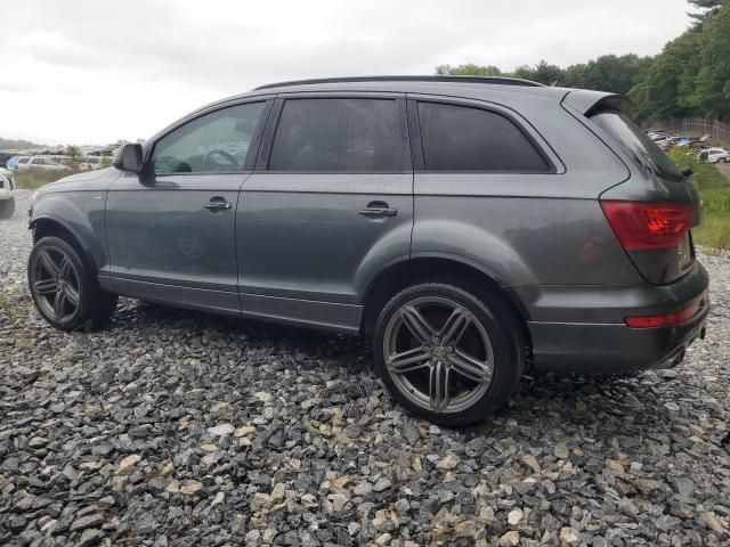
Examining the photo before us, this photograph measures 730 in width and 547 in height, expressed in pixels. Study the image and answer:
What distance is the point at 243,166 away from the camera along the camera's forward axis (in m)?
3.91

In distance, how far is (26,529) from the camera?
2.46 metres

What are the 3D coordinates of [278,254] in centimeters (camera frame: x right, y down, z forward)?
(-52, -11, 365)

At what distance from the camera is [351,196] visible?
11.0 feet

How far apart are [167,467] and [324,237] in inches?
57.5

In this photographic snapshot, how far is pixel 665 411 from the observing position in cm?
342

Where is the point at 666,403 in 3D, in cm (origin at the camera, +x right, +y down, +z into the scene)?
(177, 76, 352)

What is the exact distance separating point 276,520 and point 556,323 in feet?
5.07

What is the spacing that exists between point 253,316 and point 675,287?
243 centimetres

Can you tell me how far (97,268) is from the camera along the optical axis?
4.60 meters

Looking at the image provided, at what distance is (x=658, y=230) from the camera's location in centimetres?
270

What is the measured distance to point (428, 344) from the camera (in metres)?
3.19

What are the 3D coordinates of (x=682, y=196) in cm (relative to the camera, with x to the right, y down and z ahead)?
(150, -36, 285)

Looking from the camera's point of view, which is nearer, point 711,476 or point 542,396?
point 711,476

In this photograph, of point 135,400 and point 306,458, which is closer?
point 306,458

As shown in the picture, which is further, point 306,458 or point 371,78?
point 371,78

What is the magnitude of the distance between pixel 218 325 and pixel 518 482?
2.78 m

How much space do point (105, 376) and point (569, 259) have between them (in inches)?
115

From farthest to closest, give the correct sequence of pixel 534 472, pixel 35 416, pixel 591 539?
pixel 35 416, pixel 534 472, pixel 591 539

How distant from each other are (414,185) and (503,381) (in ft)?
3.64

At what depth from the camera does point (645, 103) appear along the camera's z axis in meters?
73.2

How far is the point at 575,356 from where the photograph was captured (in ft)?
9.47

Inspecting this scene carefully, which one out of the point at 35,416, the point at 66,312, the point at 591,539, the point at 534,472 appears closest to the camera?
the point at 591,539
